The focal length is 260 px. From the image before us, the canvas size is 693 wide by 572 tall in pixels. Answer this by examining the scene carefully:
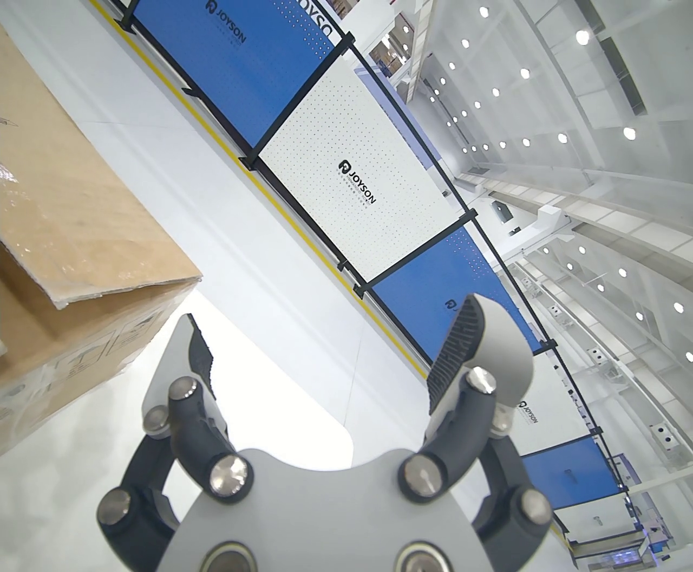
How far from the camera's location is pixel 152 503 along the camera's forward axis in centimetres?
6.7

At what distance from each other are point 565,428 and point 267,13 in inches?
176.91

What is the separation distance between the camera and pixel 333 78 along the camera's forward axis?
5.157ft

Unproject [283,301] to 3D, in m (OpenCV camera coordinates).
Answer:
(-0.323, 0.087, 1.569)

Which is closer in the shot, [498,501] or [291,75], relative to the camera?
[498,501]

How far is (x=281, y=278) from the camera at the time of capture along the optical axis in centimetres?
168.1

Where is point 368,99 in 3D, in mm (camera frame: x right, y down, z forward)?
(196, -1179, 1575)

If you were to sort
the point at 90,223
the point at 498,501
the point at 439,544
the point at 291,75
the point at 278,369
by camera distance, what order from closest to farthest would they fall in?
the point at 439,544
the point at 498,501
the point at 90,223
the point at 278,369
the point at 291,75

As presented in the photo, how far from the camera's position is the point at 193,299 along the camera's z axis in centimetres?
36.9

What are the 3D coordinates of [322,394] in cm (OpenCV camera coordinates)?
(-8.2, 56.5, 138.9)

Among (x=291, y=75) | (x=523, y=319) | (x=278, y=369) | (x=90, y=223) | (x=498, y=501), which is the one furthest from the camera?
(x=523, y=319)

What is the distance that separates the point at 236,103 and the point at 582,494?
543.7 centimetres

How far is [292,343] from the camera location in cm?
143.6

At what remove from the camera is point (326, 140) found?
5.757ft

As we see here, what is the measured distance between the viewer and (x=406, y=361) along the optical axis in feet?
7.942

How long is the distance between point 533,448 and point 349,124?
3.797m

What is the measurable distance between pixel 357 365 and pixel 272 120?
1.827 metres

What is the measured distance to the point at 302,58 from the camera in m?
1.603

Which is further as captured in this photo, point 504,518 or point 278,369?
point 278,369

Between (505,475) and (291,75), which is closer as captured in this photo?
(505,475)

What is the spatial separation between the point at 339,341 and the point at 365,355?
0.273m

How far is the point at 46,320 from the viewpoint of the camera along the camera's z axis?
125mm

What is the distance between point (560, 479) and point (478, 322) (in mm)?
4395
